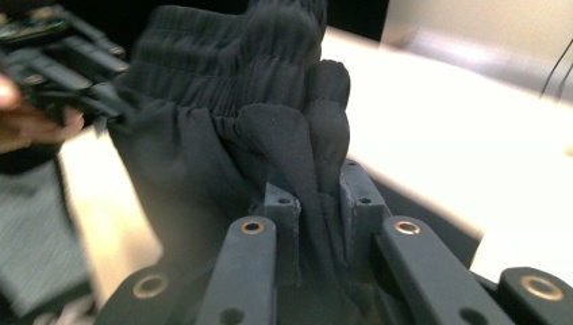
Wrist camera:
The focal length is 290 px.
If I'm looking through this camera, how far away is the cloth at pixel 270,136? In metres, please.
0.094 m.
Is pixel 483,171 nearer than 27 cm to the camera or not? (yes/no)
No.
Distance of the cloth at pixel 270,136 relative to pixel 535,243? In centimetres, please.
32.5 cm.
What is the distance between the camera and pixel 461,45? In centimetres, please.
145.4 cm.
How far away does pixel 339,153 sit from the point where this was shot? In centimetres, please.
9.7 cm.
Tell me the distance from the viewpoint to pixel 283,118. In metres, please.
0.094 m.
